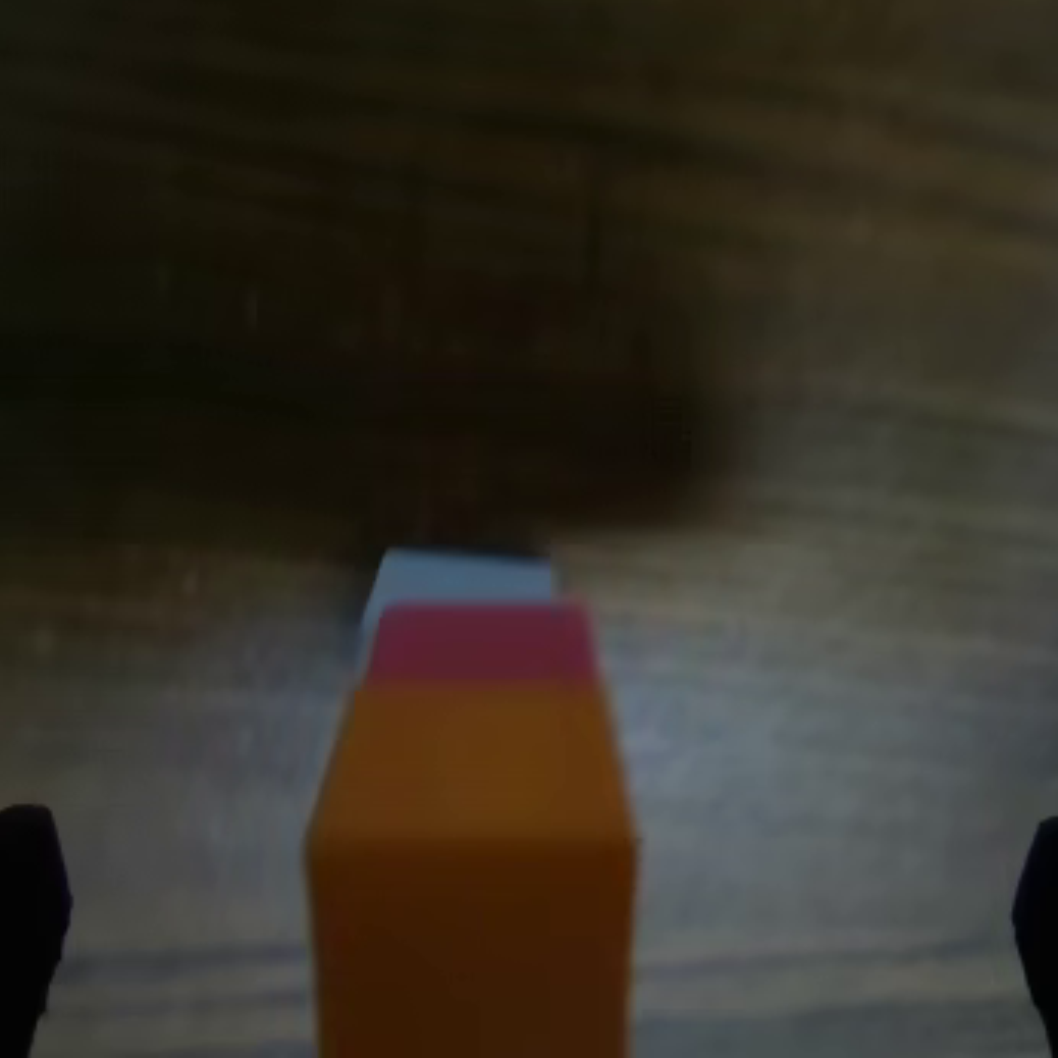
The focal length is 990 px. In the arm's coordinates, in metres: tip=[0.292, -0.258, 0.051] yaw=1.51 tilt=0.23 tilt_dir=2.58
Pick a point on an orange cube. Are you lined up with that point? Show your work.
Orange cube: pixel (472, 873)
Spot straight below the gripper: (531, 876)
Gap right in the image ≈ -0.006 m
Gap up in the image ≈ 0.012 m
Image right, in the arm's axes = (cos(yaw), sin(yaw)) = (cos(1.51), sin(1.51)) = (0.061, 0.998)
Image up, in the arm's axes = (-sin(yaw), cos(yaw)) = (-0.998, 0.061)
Move = gap right × image right + gap up × image up = -0.006 × (0.061, 0.998) + 0.012 × (-0.998, 0.061) = (-0.012, -0.005) m
Target = tip + move = (0.292, -0.258) + (-0.012, -0.005) = (0.280, -0.263) m
Distance to move = √((-0.012)² + (-0.005)²) = 0.013 m
Lined up (within 0.02 m)? 0.013 < 0.02, so yes
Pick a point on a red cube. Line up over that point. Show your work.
Red cube: pixel (481, 646)
Spot straight below the gripper: (531, 876)
Gap right in the image ≈ -0.005 m
Gap up in the image ≈ 0.017 m
Image right, in the arm's axes = (cos(yaw), sin(yaw)) = (cos(1.51), sin(1.51)) = (0.061, 0.998)
Image up, in the arm's axes = (-sin(yaw), cos(yaw)) = (-0.998, 0.061)
Move = gap right × image right + gap up × image up = -0.005 × (0.061, 0.998) + 0.017 × (-0.998, 0.061) = (-0.017, -0.004) m
Target = tip + move = (0.292, -0.258) + (-0.017, -0.004) = (0.275, -0.262) m
Distance to move = √((-0.017)² + (-0.004)²) = 0.017 m
Lined up already (within 0.02 m)? 0.017 < 0.02, so yes
